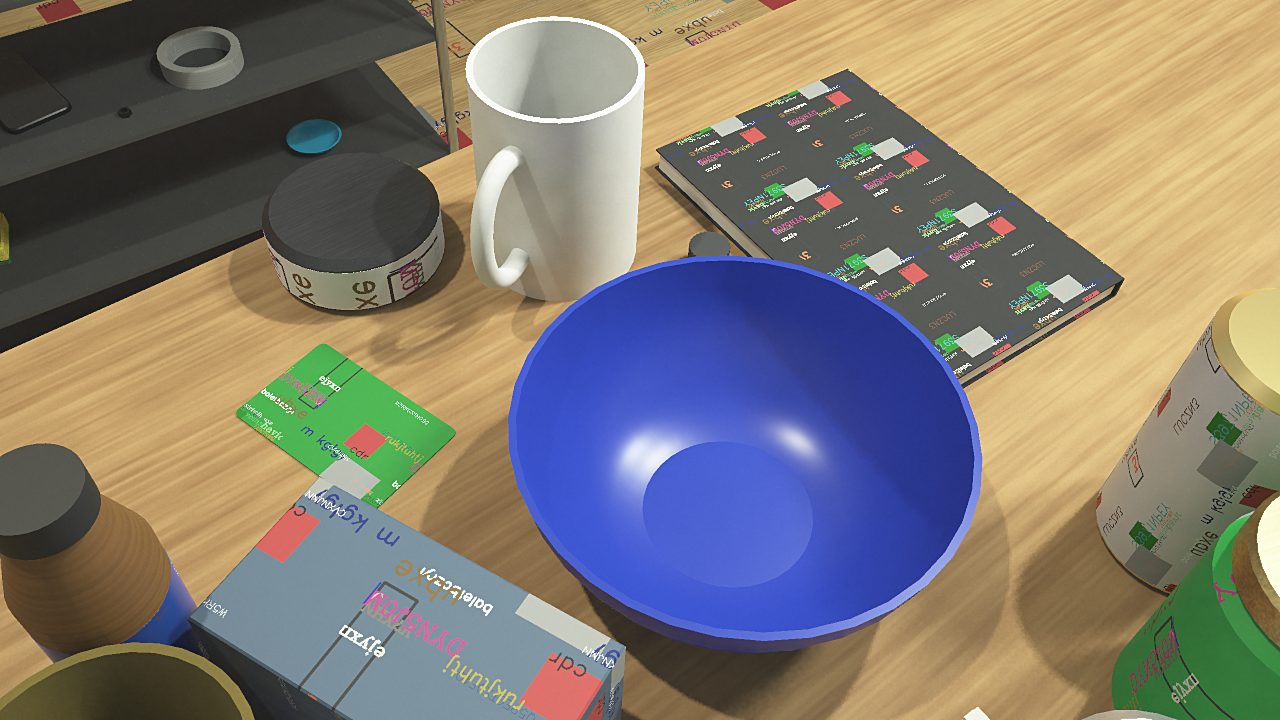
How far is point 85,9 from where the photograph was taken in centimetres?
208.2

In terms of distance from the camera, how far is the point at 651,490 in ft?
1.539

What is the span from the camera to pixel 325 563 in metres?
0.359

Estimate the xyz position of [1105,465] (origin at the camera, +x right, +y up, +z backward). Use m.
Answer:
(0.209, -0.047, -0.492)

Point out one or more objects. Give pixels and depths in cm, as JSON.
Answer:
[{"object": "mug", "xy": [555, 162], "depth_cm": 47.6}, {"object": "card", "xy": [346, 425], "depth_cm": 48.9}]

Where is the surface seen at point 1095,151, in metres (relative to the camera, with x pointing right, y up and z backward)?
(0.265, 0.121, -0.637)

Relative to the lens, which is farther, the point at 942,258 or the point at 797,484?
the point at 942,258

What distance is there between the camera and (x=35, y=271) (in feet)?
4.503

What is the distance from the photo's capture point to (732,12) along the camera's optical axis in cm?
216.5

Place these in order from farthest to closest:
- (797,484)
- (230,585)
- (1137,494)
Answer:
(797,484) → (1137,494) → (230,585)

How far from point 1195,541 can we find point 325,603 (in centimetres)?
32.2

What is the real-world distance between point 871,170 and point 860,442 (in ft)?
0.623

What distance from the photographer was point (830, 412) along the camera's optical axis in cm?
48.2

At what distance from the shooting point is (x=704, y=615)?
0.425 meters

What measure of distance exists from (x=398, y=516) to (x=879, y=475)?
20.3 cm

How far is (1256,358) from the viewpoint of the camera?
373mm

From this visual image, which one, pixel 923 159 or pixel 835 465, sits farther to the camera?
pixel 923 159

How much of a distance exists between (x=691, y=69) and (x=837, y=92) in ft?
0.303
